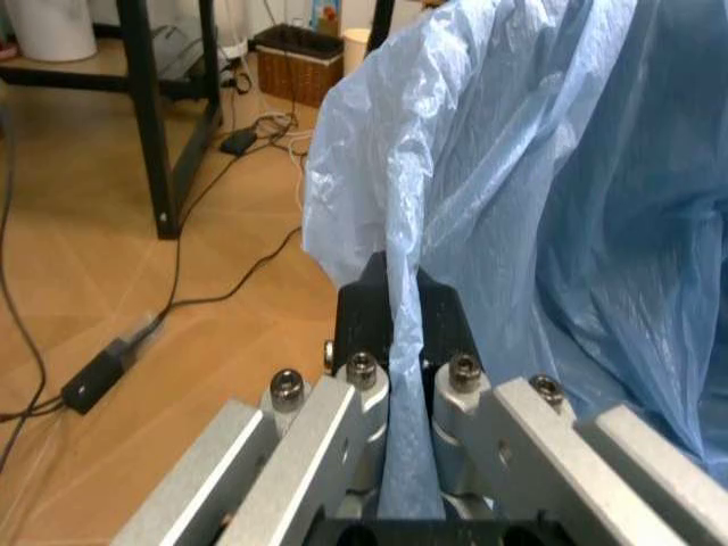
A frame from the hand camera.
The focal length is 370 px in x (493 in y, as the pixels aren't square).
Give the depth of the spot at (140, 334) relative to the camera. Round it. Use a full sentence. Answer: From the lens, the spot at (140, 334) is about 80 cm away.
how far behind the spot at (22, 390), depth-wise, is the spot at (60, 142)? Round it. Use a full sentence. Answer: The distance from the camera to the spot at (60, 142) exceeds that to the spot at (22, 390) by 66 cm.
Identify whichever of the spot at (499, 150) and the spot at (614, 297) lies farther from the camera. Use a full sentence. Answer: When the spot at (499, 150) and the spot at (614, 297) are compared by camera distance, the farther is the spot at (614, 297).
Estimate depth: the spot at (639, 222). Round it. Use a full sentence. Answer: The distance between the camera and the spot at (639, 222) comes out to 17 cm.
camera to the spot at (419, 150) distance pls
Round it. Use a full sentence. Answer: The depth of the spot at (419, 150) is 10 cm.
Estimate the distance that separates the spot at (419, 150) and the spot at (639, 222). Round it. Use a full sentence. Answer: The vector from the spot at (419, 150) to the spot at (639, 222) has a length of 13 cm.
